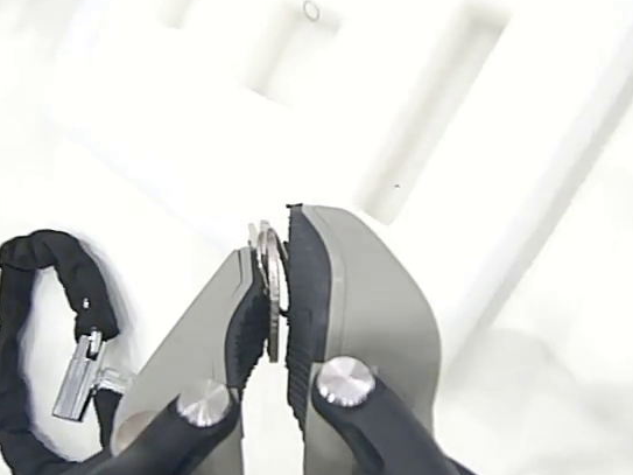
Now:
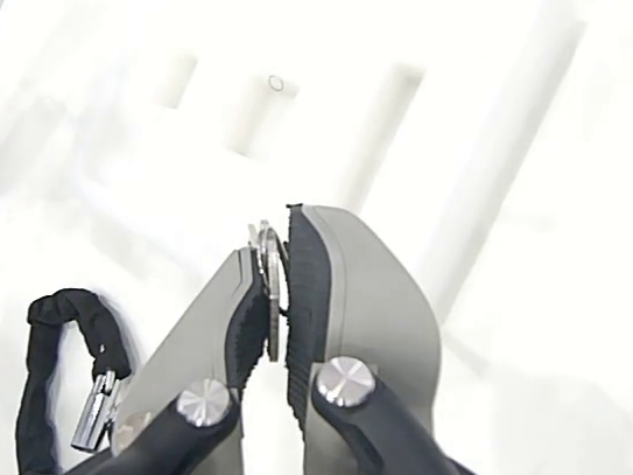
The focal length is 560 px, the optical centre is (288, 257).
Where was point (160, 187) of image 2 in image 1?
[161, 124]
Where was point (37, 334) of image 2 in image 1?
[9, 279]
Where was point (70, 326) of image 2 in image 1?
[46, 272]
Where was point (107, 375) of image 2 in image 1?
[93, 335]
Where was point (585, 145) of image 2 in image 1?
out of view
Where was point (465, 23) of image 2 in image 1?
out of view
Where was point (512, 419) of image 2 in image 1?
[567, 433]
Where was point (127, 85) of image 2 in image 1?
out of view
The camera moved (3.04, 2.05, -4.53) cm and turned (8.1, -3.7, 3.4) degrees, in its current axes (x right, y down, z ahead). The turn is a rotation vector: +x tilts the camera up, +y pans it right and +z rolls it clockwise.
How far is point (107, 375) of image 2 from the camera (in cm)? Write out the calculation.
Match in image 1: (93, 335)
Lens distortion: small
Corrected for the turn = (93, 335) rotated by (-8.1, 3.7, -3.4) degrees = (135, 426)
Disparity in y = 426 − 375 = 51 px
Pixels from centre = 426 − 257 = 169 px
Depth = (focal length × move down − pixels from centre × move ahead) / disparity = (560 × 2.05 − 169 × (-4.53)) / 51 = (1148 − (-765.57)) / 51 = 1913.57 / 51 = 37.5 cm
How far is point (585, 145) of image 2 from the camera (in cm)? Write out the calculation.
Match in image 1: out of view, so can't triangulate
Depth ≈ 24.6 cm
